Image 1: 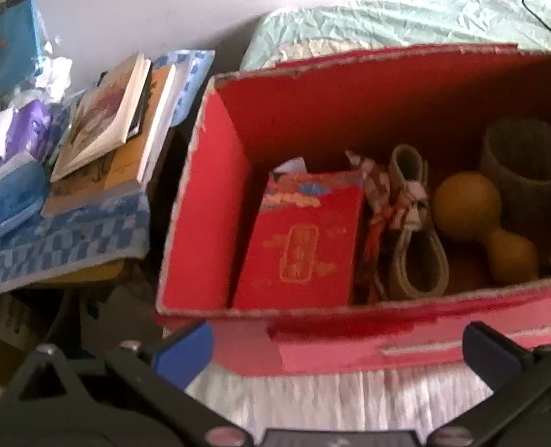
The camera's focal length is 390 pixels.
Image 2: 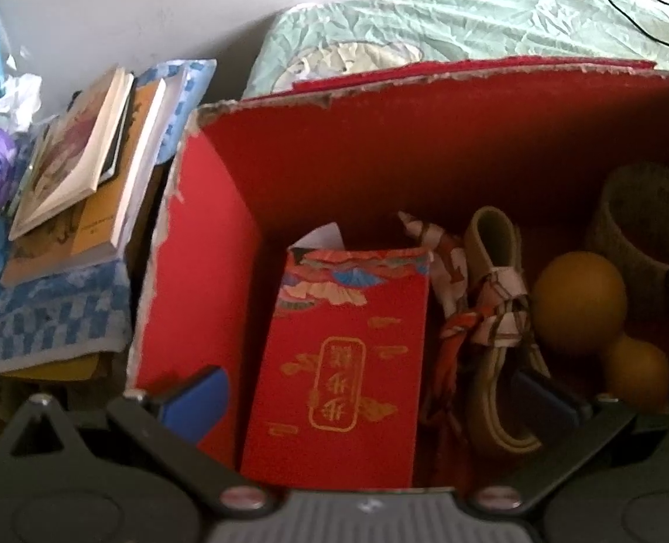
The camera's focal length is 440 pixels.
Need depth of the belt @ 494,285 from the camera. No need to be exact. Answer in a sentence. I'd say 8 in.
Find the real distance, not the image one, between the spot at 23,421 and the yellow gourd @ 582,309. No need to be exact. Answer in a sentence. My estimate is 9 in.
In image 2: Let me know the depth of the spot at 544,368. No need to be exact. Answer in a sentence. The spot at 544,368 sits about 8 in away.
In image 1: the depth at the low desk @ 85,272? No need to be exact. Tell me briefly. 16 in, roughly.
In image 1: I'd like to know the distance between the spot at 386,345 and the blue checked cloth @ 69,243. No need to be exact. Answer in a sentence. I'd say 16 in.
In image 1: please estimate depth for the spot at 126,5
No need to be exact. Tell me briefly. Around 24 in.
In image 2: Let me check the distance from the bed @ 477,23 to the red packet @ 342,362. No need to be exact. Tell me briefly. Around 16 in, point to point.
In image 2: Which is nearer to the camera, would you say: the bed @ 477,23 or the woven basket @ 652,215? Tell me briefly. The woven basket, I think.
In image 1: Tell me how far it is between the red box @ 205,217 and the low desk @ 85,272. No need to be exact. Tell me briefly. roughly 10 in
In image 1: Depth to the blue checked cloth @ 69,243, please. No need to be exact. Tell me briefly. Depth: 17 in.
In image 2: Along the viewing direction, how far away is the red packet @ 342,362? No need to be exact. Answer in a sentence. It's roughly 8 in from the lens.
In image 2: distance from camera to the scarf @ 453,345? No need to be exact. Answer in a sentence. The depth is 8 in.
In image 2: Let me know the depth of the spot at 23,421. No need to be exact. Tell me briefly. Roughly 3 in.
